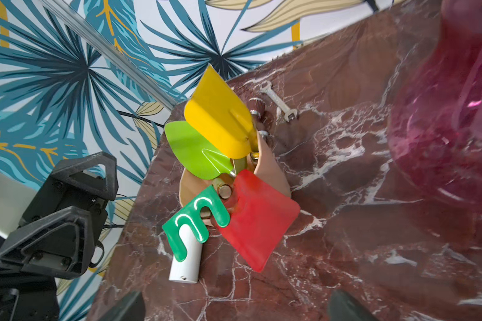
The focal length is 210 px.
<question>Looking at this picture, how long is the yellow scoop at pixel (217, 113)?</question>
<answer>3.2 inches</answer>
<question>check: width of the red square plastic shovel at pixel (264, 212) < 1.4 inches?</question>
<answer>No</answer>
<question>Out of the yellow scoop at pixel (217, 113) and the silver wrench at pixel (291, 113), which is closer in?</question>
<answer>The yellow scoop</answer>
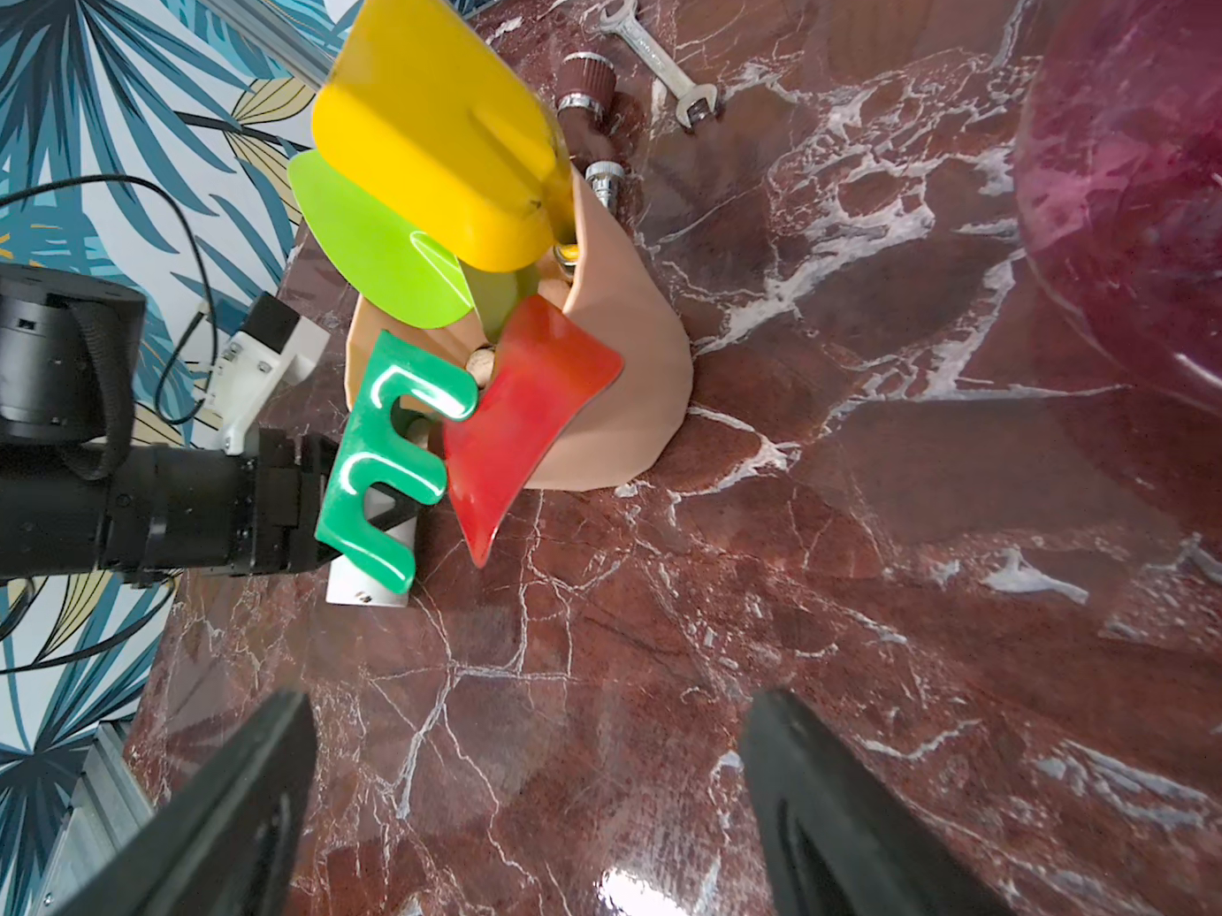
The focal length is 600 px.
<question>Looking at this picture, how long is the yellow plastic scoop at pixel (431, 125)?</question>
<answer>3.3 inches</answer>
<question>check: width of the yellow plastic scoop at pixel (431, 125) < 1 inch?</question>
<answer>No</answer>
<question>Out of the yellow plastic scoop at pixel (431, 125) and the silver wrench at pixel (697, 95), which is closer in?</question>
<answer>The yellow plastic scoop</answer>
